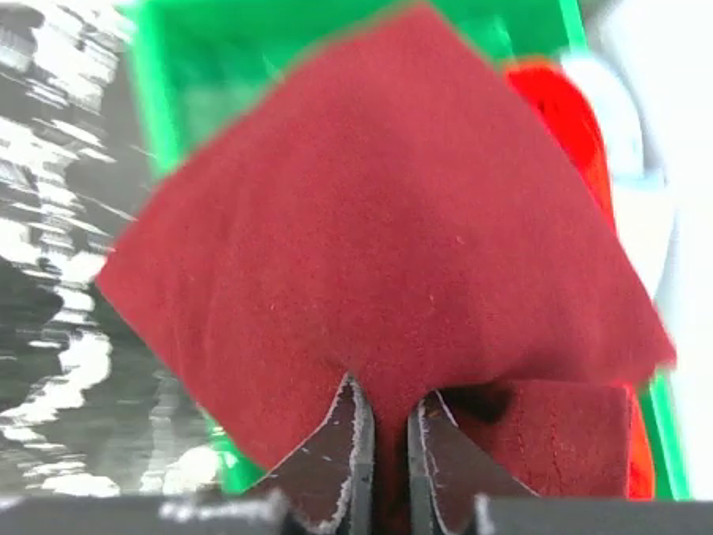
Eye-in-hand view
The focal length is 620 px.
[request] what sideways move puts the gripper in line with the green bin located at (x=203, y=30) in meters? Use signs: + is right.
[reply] -0.104
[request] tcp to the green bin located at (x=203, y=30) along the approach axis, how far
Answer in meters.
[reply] 0.252
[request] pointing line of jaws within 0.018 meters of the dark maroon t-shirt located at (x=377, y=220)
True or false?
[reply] False.
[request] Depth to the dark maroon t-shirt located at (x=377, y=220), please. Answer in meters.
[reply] 0.140
